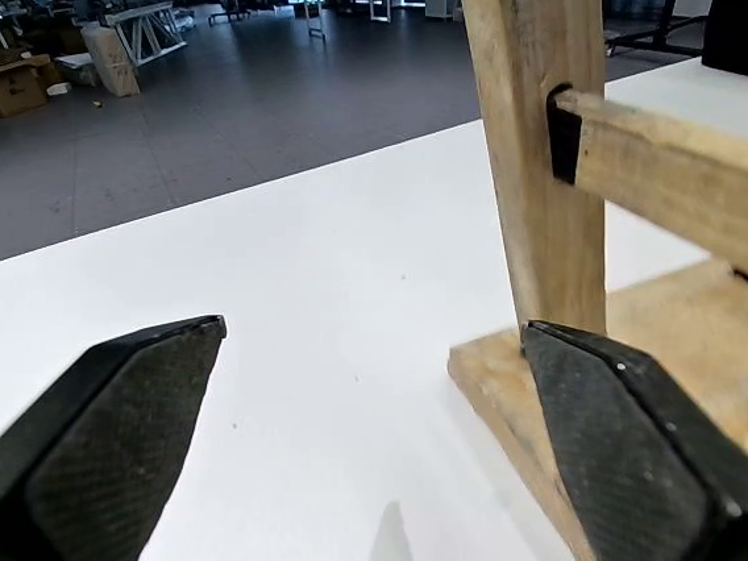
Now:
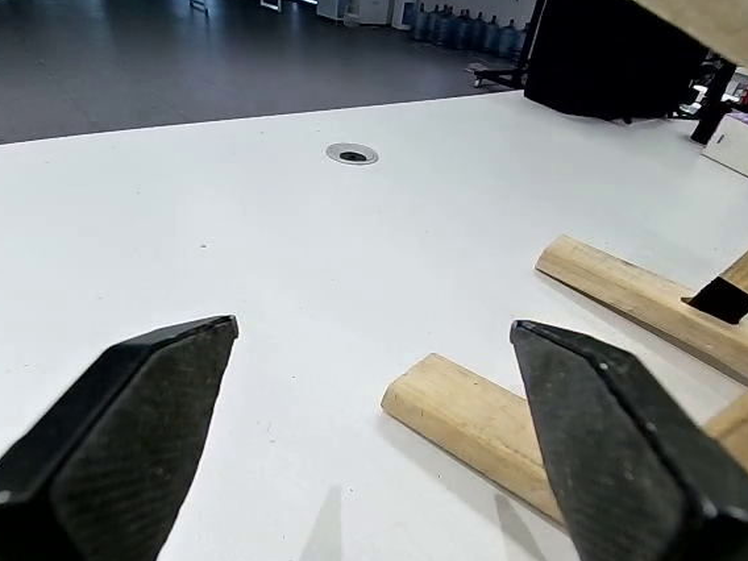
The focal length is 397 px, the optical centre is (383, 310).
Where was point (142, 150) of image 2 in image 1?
[328, 188]
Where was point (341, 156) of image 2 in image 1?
hidden
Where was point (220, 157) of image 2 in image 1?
[393, 185]
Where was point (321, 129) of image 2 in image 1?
[479, 141]
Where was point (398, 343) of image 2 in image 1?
hidden
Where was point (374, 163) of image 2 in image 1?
hidden
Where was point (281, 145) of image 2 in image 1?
[444, 164]
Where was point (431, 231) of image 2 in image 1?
[631, 240]
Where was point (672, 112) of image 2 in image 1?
out of view
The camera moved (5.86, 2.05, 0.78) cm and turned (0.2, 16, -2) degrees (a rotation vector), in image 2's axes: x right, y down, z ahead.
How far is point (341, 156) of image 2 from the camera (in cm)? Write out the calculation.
In image 1: hidden, so can't triangulate
Depth ≈ 43.3 cm
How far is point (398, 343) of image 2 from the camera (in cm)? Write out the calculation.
In image 1: hidden, so can't triangulate
Depth ≈ 23.6 cm
